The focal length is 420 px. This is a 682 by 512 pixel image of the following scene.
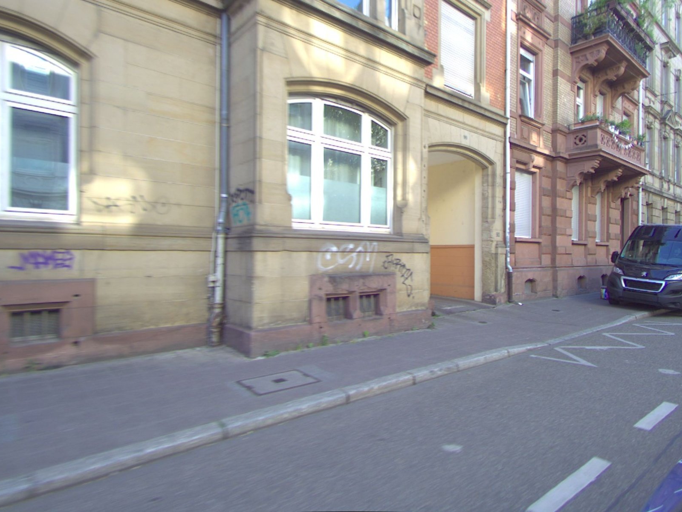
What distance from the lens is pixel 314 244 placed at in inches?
254

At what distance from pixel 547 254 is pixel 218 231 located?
11.2m

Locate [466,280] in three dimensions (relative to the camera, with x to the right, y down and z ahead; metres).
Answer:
(3.79, 0.70, 12.65)

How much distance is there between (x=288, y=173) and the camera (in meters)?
6.60

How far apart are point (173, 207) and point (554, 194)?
40.2ft

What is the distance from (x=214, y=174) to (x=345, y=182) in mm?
2235

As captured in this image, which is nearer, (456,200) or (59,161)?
(59,161)

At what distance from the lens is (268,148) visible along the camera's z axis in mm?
6057

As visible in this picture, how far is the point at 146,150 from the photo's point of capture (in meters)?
5.98

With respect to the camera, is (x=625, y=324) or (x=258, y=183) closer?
(x=258, y=183)

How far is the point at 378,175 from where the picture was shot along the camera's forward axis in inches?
333

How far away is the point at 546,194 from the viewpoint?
13.9 m

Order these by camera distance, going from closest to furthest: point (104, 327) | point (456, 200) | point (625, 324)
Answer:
point (104, 327) < point (625, 324) < point (456, 200)

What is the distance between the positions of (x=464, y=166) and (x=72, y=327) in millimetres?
10737

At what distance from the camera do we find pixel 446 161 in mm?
13206

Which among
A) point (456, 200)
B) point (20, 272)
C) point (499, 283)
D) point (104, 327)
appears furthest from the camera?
point (456, 200)

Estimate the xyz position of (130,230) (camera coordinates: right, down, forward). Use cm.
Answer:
(-284, -34, 581)

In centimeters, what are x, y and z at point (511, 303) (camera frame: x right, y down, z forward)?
(467, 126, 1150)

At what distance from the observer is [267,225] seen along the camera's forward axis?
603 cm

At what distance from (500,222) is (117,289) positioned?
975cm

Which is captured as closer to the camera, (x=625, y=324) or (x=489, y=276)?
(x=625, y=324)

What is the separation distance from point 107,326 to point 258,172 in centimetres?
278

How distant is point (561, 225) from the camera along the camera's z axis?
45.1 feet
